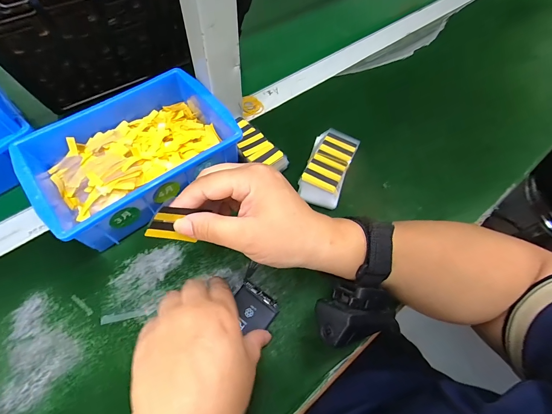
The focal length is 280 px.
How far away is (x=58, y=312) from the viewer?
0.27 meters

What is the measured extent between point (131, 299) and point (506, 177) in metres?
0.48

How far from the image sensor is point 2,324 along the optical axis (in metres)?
0.26

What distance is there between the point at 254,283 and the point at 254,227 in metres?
0.12

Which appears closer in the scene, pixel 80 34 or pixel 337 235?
pixel 337 235

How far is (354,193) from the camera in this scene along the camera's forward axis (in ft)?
1.15

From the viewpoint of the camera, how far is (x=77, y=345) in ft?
0.83

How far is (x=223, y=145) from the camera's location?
29.8 centimetres

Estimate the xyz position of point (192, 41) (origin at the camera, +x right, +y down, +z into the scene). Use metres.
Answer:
(-0.088, -0.175, 0.298)

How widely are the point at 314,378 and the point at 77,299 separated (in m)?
0.23

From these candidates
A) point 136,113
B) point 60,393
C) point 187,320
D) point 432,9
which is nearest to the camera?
point 187,320

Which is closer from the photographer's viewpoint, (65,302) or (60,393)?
(60,393)

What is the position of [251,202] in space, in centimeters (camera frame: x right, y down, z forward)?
(-1.6, -0.3, 18.9)

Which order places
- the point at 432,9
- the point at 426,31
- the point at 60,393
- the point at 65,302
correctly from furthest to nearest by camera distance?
the point at 432,9, the point at 426,31, the point at 65,302, the point at 60,393

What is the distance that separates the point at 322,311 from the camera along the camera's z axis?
219 mm

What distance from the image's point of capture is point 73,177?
0.30m

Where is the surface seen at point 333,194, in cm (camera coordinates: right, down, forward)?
(6.5, -1.4, 31.9)

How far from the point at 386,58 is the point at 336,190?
0.987 ft

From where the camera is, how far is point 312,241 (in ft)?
0.64

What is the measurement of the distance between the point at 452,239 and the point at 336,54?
0.38 metres

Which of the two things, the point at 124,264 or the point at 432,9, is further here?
the point at 432,9

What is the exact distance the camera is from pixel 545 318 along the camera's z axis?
21.1 cm

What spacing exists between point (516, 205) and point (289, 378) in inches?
38.94
